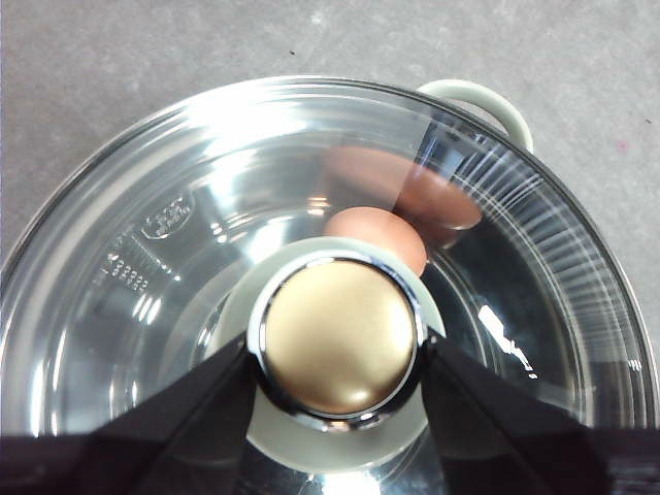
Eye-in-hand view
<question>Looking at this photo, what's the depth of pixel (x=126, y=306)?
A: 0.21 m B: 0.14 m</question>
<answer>A</answer>
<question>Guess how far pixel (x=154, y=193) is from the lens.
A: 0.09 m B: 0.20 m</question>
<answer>B</answer>
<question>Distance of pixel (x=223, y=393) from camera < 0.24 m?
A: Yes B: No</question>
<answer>A</answer>
